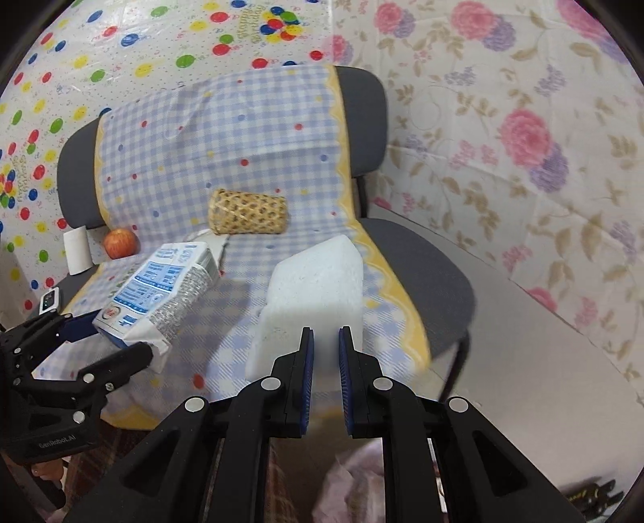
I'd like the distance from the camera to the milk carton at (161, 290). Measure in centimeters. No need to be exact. 15
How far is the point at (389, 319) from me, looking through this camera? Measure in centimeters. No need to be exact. 26
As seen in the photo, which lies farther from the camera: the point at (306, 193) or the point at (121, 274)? point at (306, 193)
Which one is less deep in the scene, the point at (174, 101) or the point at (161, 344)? point at (161, 344)
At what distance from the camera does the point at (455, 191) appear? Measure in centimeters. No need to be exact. 46
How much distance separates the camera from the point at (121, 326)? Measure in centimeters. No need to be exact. 12
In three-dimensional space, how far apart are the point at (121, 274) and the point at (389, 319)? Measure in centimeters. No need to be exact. 46
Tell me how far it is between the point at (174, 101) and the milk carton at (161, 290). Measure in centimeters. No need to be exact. 45
